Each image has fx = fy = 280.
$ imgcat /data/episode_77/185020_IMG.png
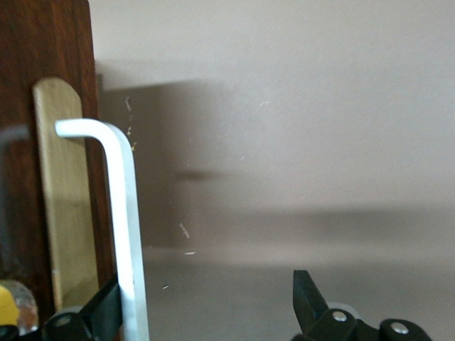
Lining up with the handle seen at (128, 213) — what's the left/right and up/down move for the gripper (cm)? 3.6 cm left / 4.7 cm up
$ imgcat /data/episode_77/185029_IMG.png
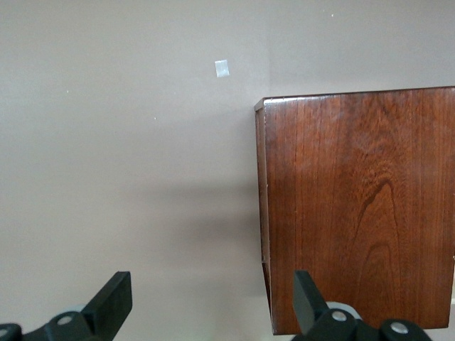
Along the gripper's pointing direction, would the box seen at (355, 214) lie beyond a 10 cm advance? yes
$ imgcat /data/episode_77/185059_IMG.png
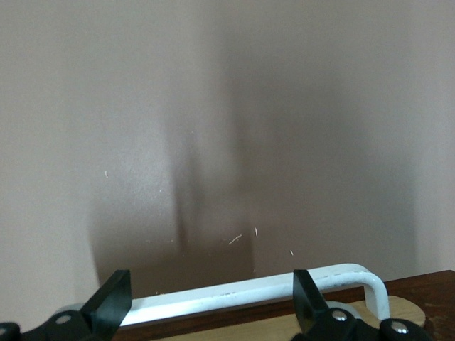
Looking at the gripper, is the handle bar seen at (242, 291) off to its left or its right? right
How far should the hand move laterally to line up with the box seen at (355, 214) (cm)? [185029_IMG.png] 17.8 cm right
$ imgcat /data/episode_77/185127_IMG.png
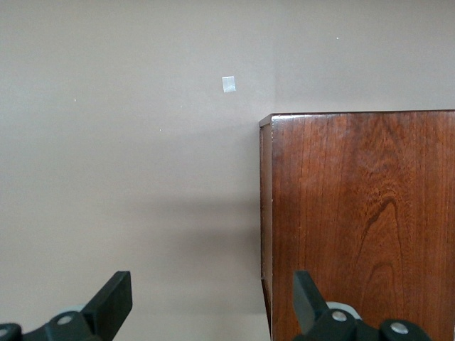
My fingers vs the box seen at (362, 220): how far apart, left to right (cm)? 18.7 cm right
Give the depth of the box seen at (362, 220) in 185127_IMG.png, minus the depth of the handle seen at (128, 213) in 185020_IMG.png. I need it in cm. 23.9 cm
